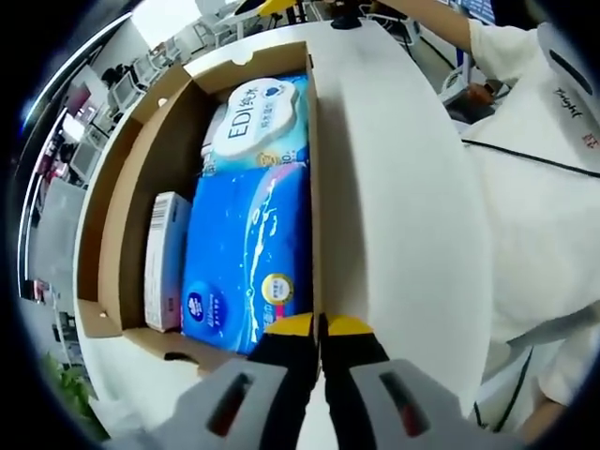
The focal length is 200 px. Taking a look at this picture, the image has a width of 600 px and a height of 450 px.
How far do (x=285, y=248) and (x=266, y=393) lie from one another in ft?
0.275

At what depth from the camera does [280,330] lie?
8.3cm

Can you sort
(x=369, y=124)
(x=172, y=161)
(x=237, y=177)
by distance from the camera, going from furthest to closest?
1. (x=369, y=124)
2. (x=172, y=161)
3. (x=237, y=177)

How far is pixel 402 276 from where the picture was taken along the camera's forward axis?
0.157 metres

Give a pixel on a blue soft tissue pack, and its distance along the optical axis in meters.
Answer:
(239, 258), 0.118 meters

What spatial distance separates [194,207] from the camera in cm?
13.9

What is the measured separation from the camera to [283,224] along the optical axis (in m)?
0.122

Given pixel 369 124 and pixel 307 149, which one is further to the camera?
pixel 369 124

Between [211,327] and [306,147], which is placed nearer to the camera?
[211,327]

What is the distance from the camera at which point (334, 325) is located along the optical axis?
8.8cm

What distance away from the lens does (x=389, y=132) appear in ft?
0.654

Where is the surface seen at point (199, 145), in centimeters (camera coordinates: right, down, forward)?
(-14.2, -10.2, 19.7)

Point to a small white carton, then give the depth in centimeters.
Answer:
(167, 258), 12.6 centimeters

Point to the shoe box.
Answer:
[314, 187]

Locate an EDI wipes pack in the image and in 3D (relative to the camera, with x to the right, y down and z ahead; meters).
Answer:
[258,117], at (-0.048, -0.095, 0.145)

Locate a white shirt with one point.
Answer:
(534, 187)

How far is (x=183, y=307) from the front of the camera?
11.8 cm

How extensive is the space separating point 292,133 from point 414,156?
0.442 feet

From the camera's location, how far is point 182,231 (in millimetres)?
145

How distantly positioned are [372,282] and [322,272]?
0.145ft

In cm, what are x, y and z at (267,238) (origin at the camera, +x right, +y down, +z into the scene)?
(-2.9, 0.6, 11.9)

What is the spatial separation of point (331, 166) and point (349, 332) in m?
0.161
